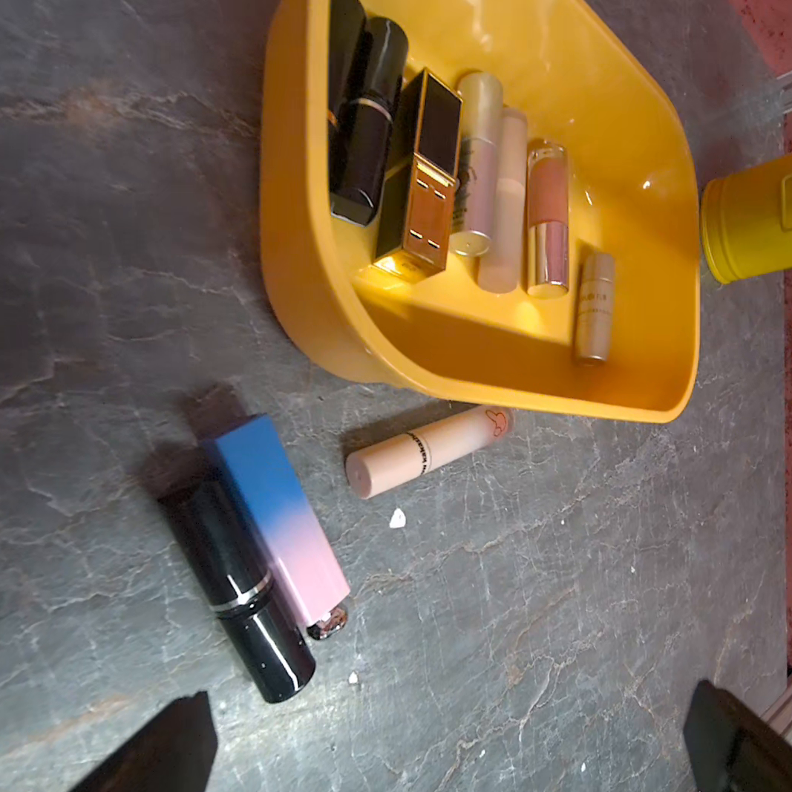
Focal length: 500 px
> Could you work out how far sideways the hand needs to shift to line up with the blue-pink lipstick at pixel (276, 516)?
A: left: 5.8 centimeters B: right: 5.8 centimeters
A
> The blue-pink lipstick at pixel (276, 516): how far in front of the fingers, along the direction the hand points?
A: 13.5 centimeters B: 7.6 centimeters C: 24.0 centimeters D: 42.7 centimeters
B
